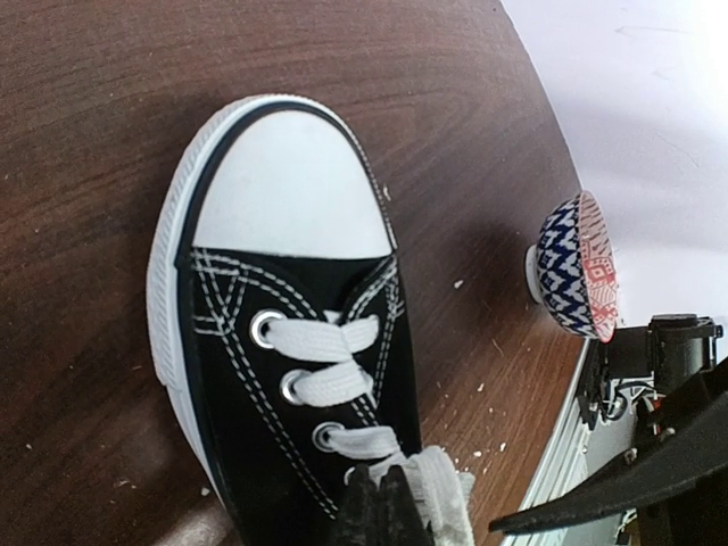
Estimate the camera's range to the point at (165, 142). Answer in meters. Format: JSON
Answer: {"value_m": 0.109}
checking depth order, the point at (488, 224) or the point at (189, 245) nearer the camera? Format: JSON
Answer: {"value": "point at (189, 245)"}
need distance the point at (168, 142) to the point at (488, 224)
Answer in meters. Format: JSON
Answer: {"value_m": 0.201}
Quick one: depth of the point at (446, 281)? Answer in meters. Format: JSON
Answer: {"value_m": 0.206}
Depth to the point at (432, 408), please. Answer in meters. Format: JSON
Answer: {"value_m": 0.186}
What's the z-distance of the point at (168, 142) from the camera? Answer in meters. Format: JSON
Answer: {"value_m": 0.110}
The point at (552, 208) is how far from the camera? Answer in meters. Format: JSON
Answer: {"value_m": 0.353}
